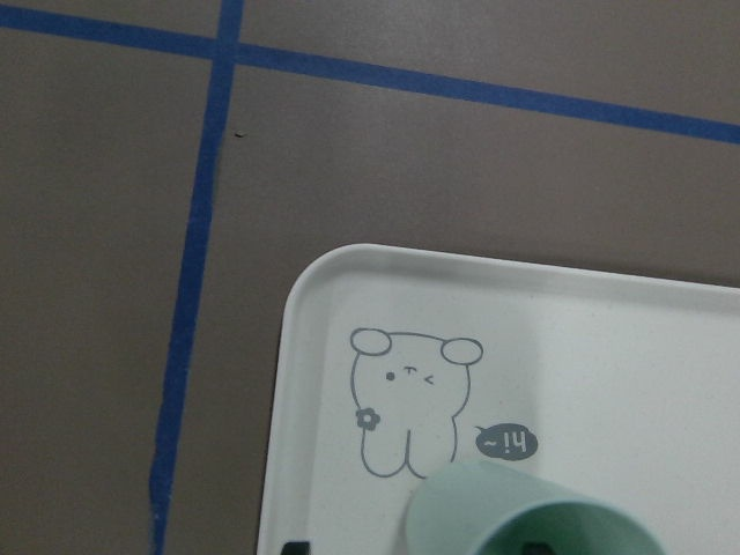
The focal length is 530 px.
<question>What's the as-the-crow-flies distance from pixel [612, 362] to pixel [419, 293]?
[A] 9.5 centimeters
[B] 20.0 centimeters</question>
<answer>A</answer>
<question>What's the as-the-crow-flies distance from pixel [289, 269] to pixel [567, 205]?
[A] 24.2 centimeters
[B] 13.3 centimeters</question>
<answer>B</answer>
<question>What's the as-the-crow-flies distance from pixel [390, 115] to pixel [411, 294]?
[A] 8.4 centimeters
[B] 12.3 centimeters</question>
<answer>A</answer>
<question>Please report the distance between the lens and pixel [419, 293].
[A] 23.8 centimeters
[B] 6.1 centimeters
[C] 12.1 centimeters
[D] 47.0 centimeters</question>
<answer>A</answer>
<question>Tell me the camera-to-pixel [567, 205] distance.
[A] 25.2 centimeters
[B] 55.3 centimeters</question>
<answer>A</answer>
